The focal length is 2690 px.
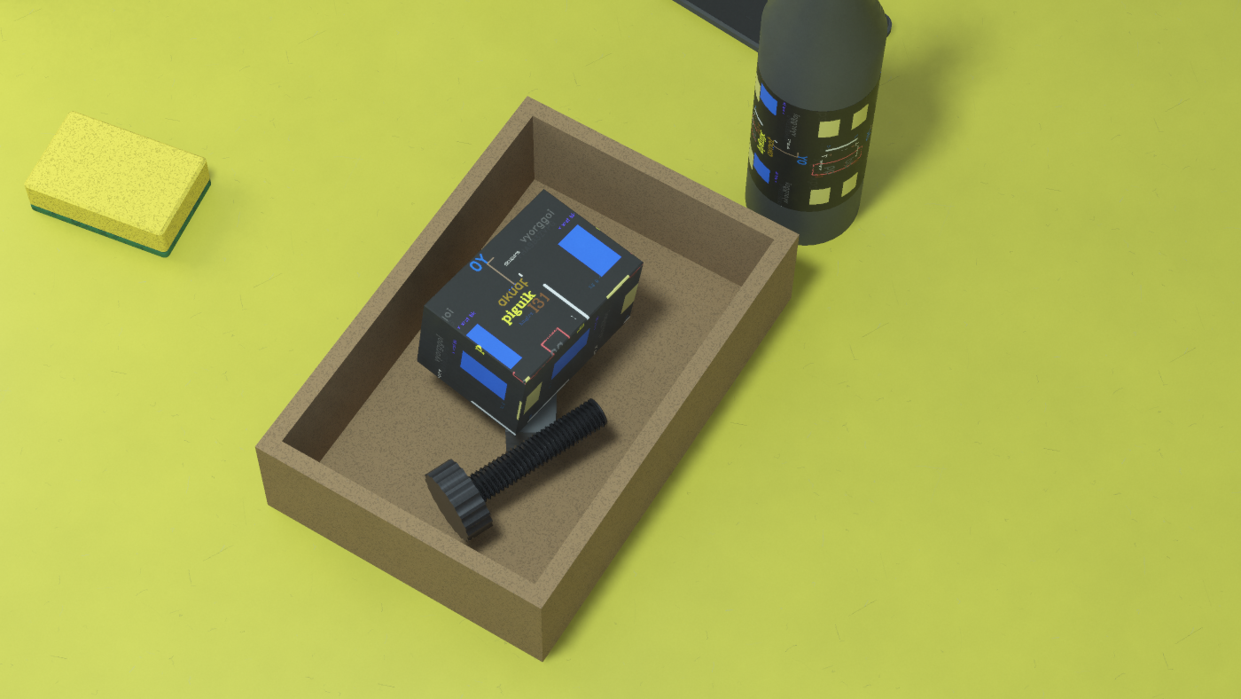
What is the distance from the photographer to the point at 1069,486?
5.468 ft

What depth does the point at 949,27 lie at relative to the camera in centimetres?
184.6

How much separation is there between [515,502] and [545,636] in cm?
10.7

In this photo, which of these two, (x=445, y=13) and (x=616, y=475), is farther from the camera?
(x=445, y=13)

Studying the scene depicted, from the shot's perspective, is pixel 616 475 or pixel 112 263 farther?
pixel 112 263

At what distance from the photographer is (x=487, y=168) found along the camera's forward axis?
1.691m

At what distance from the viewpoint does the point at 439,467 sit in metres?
1.611

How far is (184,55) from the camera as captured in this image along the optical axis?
1826mm

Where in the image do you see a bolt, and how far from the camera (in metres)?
[506,469], 1.619 metres

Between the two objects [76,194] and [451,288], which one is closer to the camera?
[451,288]

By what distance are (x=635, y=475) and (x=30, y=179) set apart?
457 millimetres

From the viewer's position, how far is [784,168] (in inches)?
66.38

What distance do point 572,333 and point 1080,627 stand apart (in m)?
0.353

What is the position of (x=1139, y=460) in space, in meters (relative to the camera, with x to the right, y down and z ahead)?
(0.324, 0.069, 1.676)

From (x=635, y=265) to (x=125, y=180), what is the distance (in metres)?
0.350

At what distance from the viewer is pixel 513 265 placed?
162.0 centimetres

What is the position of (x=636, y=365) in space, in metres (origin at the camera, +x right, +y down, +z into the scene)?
(0.010, 0.010, 1.703)

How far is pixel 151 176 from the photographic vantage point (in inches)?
68.48
